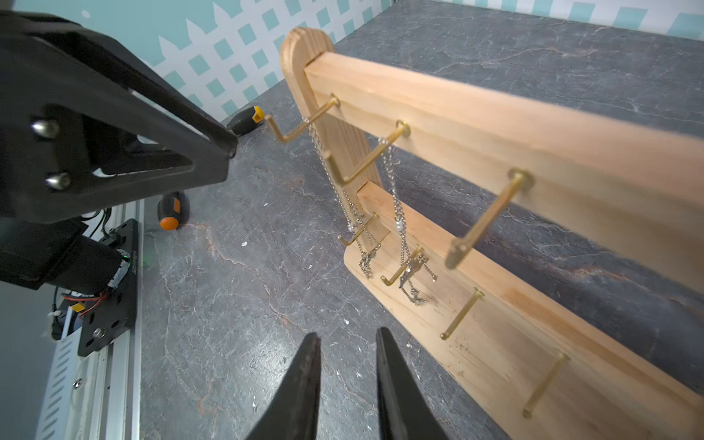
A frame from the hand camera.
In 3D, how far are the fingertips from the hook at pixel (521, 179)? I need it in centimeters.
I'd put it at 8.1 cm.

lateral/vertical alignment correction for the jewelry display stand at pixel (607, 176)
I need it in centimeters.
Jog 5.6 cm to the right and 7.1 cm up.

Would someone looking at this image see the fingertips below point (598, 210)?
Yes.

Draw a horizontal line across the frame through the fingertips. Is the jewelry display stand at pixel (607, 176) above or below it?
In the frame, the jewelry display stand at pixel (607, 176) is above the fingertips.

